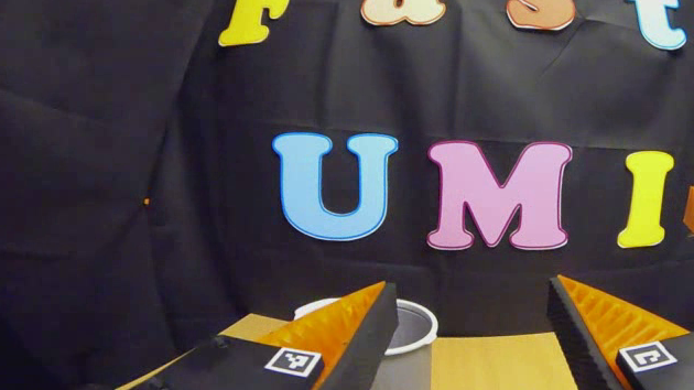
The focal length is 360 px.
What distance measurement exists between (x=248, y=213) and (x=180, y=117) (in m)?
0.390

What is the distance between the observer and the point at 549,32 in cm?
72.7

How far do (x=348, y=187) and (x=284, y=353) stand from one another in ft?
2.592

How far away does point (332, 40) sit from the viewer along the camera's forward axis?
33.79 inches

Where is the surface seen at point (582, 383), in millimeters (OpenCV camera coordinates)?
(64, 73, 79)

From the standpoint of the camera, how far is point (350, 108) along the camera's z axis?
0.863 meters

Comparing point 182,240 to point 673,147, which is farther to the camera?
point 182,240

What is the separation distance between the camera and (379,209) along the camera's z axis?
2.829ft

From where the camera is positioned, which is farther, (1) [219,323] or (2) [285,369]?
(1) [219,323]

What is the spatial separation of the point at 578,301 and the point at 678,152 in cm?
97.1

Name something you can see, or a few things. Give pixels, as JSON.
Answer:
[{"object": "desk", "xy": [475, 381]}, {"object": "garbage bin", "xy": [404, 381]}]

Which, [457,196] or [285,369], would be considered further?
[457,196]

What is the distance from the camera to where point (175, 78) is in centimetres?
93.9

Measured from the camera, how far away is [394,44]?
0.820 meters

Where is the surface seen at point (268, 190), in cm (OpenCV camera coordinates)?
(-21.5, -0.9, 94.7)

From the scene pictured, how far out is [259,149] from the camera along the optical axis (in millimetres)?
940

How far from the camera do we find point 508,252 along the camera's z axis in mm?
802

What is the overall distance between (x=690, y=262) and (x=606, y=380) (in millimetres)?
1083
